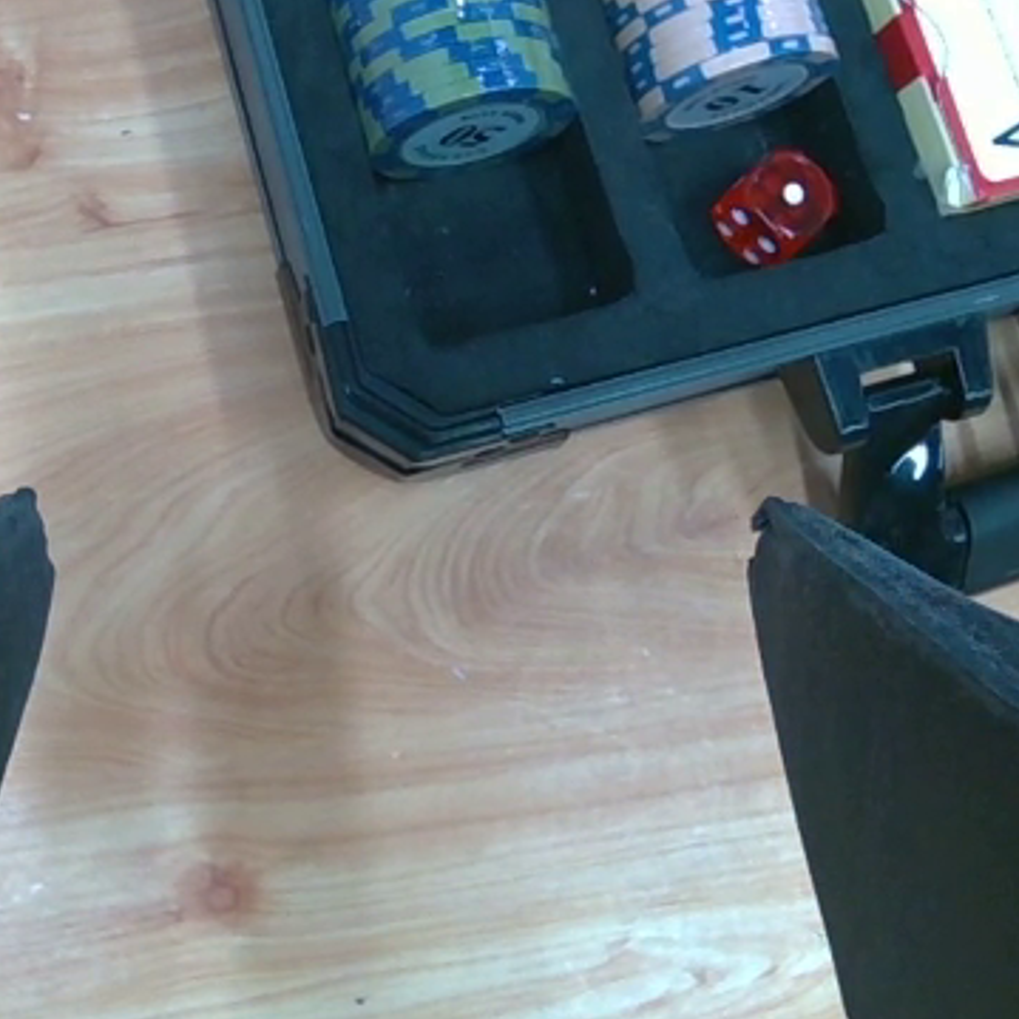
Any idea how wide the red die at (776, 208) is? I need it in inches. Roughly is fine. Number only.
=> 1
